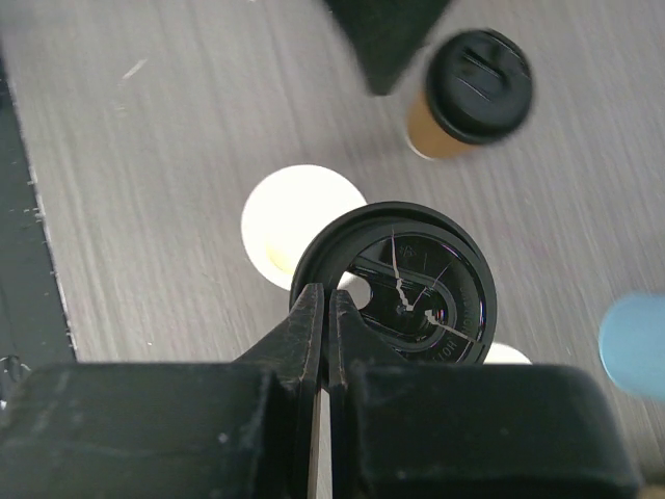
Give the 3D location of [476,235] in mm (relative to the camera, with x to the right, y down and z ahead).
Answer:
(138, -13, 395)

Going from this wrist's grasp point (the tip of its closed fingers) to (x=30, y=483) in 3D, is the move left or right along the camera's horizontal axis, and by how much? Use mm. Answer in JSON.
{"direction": "left", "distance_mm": 19}

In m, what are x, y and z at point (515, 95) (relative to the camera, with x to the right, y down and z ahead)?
(0.133, -0.113, 0.295)

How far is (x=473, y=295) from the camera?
15.8cm

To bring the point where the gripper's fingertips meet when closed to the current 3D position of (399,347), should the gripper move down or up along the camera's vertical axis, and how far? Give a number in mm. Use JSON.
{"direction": "down", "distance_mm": 19}

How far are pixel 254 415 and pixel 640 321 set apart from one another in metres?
0.447

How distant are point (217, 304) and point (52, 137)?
0.653 feet

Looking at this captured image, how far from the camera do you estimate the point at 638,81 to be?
43.9 cm

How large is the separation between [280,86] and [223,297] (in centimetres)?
20.0

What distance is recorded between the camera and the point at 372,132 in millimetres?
387

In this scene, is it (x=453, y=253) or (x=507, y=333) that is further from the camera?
(x=507, y=333)

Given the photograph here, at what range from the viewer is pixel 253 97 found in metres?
0.372

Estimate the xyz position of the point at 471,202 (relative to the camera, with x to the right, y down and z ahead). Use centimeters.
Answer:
(13.4, -4.6, 39.7)

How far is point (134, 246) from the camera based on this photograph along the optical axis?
1.135 ft

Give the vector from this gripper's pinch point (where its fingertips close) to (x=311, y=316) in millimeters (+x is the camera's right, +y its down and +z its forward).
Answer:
(-3, 0, -39)

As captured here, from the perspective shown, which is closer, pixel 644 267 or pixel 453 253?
pixel 453 253

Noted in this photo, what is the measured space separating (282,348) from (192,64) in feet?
1.165

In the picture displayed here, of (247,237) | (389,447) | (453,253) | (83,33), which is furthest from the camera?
(83,33)

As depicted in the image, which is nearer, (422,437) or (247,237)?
(422,437)

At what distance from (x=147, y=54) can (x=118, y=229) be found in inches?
6.23

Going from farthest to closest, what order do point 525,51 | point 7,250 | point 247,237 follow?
1. point 525,51
2. point 7,250
3. point 247,237

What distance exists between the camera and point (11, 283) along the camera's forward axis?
1.075ft

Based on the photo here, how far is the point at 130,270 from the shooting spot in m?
0.344

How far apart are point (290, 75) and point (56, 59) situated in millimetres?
201

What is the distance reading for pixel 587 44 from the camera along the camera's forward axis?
1.419 ft

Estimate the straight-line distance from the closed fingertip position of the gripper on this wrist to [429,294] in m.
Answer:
0.040

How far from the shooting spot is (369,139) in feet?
1.266
